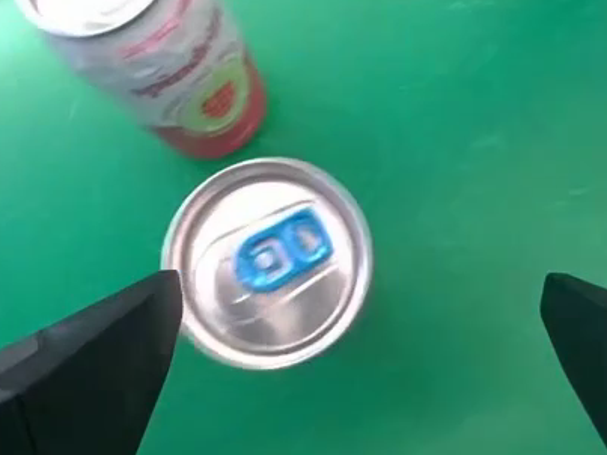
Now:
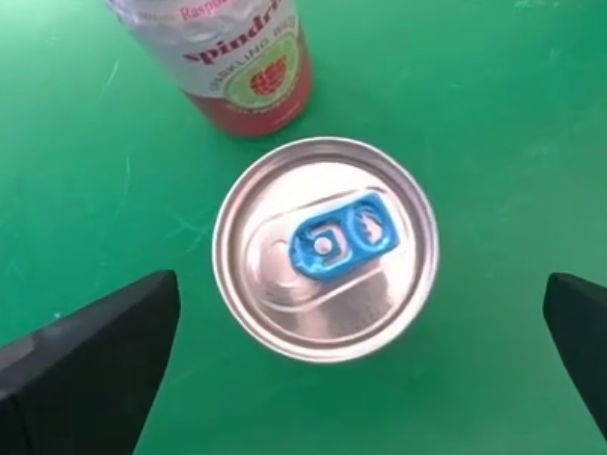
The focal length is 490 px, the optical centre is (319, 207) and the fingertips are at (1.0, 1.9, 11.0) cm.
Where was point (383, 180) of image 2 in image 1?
[313, 193]
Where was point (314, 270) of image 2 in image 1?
[258, 284]
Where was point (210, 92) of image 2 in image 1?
[162, 122]
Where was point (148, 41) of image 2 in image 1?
[94, 81]
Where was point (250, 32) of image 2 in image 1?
[191, 63]
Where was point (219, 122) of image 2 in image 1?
[177, 149]
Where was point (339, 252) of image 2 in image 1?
[280, 265]
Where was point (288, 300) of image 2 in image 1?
[237, 311]
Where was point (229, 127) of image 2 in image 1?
[188, 152]
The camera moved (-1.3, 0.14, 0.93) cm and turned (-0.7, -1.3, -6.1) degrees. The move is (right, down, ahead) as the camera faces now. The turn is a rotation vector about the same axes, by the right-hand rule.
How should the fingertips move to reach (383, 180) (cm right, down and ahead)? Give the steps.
Same point in image 1: (313, 193)
Lens distortion: small
With the camera's turn undone = (313, 193) rotated by (0.7, 1.3, 6.1) degrees = (326, 187)
Parallax in x = 326 − 383 = -57 px
Pixels from centre = 326 − 319 = 7 px
Depth = (focal length × move right − pixels from centre × move ahead) / parallax = (490 × (-1.3) − 7 × 0.93) / (-57) = (-637 − 6.51) / (-57) = -643.51 / (-57) = 11.3 cm
Right of the camera = (x − centre x) × depth / focal length = (383 − 319) × 11.3 / 490 = 1.5 cm
Down from the camera = (y − centre y) × depth / focal length = (180 − 207) × 11.3 / 490 = -0.6 cm
Offset = (right, down, depth) − fingertips = (1.5, -0.6, 11.3) − (1.0, 1.9, 11.0) = (0.5, -2.5, 0.3) cm
Between the fingers? no
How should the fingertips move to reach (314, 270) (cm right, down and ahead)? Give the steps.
Same point in image 1: (258, 284)
Lens distortion: small
With the camera's turn undone = (258, 284) rotated by (0.7, 1.3, 6.1) degrees = (262, 271)
Parallax in x = 262 − 314 = -52 px
Pixels from centre = 262 − 319 = -57 px
Depth = (focal length × move right − pixels from centre × move ahead) / parallax = (490 × (-1.3) − (-57) × 0.93) / (-52) = (-637 − (-53.01)) / (-52) = -583.99 / (-52) = 11.2 cm
Right of the camera = (x − centre x) × depth / focal length = (314 − 319) × 11.2 / 490 = -0.1 cm
Down from the camera = (y − centre y) × depth / focal length = (270 − 207) × 11.2 / 490 = 1.4 cm
Offset = (right, down, depth) − fingertips = (-0.1, 1.4, 11.2) − (1.0, 1.9, 11.0) = (-1.1, -0.5, 0.2) cm
Between the fingers? yes
